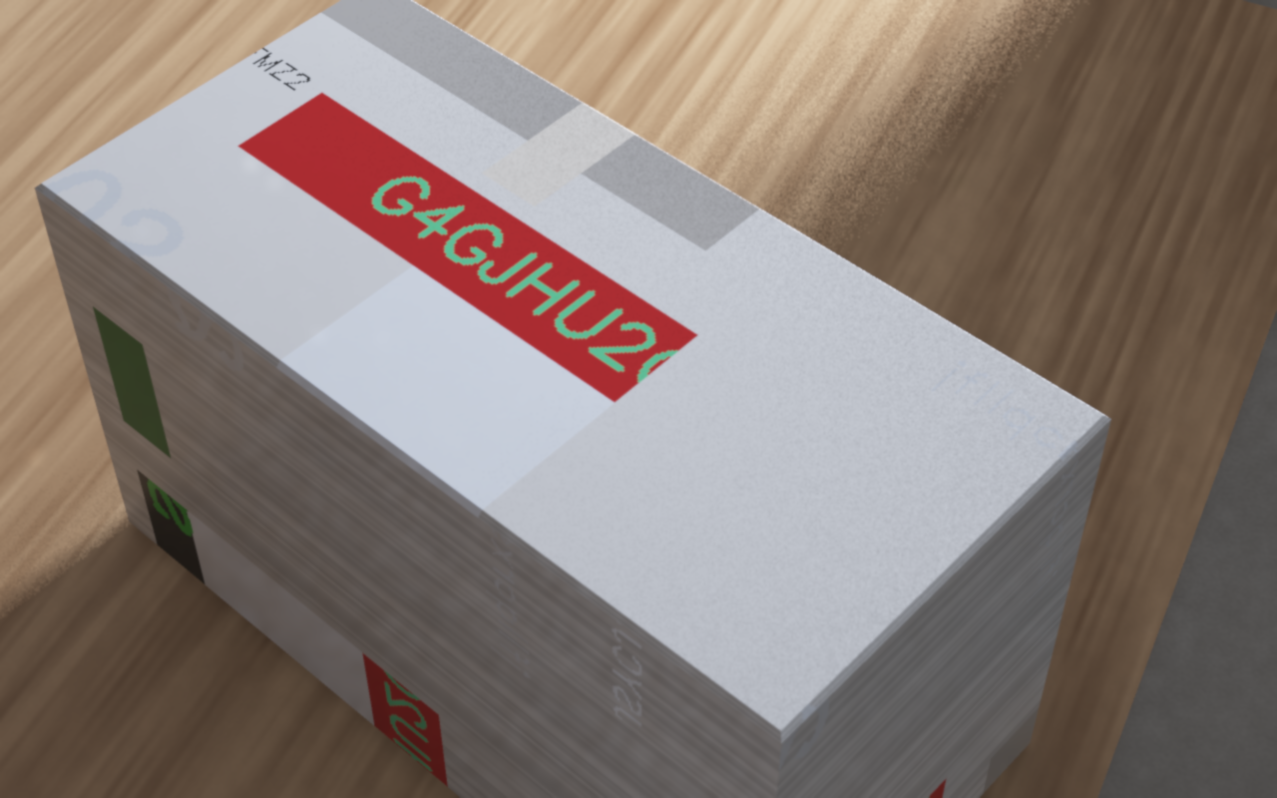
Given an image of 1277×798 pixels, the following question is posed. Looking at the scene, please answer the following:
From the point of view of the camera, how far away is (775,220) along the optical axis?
282 mm

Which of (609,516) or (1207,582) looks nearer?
(609,516)

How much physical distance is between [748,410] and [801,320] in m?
0.017

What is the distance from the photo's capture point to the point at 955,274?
14.97 inches

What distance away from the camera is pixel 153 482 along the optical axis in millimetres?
322

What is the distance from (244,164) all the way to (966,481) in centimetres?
10.9

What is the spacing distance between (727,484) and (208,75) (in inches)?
8.12

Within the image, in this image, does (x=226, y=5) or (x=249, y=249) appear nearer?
(x=249, y=249)

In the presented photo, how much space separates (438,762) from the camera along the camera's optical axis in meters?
0.304

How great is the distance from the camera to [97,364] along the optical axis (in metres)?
0.309

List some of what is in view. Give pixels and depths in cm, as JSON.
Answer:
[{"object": "box", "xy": [563, 436], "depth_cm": 25.6}]

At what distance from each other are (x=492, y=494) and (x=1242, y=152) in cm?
21.1

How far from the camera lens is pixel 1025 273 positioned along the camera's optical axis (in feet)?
1.248

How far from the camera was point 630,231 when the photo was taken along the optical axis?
280 mm

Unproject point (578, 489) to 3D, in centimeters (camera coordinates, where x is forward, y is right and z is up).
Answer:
(25.0, -0.7, -1.1)

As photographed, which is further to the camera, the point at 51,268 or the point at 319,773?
the point at 51,268

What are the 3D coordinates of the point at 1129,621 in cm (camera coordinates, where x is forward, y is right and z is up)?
(32.9, 7.6, -3.5)

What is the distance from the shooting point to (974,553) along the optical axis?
0.245 meters
